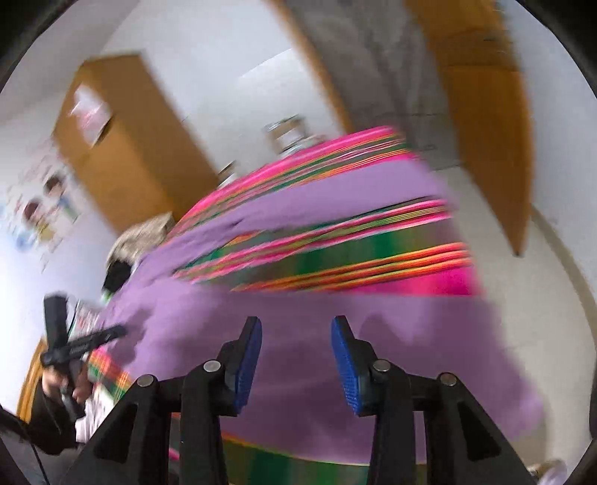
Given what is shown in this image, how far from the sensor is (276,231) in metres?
0.32

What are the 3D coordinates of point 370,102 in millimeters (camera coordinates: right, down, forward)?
(523, -1131, 1264)

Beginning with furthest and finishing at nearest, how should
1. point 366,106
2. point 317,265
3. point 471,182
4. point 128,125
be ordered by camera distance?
point 366,106, point 471,182, point 128,125, point 317,265

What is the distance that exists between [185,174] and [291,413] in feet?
5.09

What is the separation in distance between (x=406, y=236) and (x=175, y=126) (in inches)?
66.57

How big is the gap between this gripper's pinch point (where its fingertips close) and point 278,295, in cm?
8.7

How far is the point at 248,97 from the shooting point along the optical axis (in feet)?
3.82

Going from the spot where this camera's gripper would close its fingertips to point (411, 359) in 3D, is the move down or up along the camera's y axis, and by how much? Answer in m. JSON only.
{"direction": "down", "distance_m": 0.024}

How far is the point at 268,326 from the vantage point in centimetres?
19.2

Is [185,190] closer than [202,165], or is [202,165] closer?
[185,190]

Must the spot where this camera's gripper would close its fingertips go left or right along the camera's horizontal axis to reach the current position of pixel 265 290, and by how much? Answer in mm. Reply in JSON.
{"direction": "left", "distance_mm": 33}

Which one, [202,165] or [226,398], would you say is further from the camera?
[202,165]

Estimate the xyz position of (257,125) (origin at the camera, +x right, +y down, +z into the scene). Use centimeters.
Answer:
(-25.5, -89.9, 130.3)

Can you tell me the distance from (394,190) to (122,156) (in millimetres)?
1438

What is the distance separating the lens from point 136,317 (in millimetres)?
338

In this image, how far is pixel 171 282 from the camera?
0.36 metres

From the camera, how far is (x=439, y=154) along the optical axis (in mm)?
1389

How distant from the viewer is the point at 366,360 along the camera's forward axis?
0.259 ft

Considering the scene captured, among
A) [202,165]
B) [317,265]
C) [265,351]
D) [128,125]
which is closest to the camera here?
[265,351]

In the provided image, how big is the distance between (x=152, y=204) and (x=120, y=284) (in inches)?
20.59

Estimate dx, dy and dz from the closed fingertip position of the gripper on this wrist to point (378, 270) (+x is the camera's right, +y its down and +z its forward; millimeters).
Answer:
(69, -29, 57)

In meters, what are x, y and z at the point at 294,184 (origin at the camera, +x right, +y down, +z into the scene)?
(-0.004, -0.147, 0.417)

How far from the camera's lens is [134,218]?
4.208 feet

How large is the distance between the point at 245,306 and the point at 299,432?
0.14m

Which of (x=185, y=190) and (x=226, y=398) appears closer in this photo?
(x=226, y=398)

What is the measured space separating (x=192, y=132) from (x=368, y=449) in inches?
73.41

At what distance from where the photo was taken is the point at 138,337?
0.944 feet
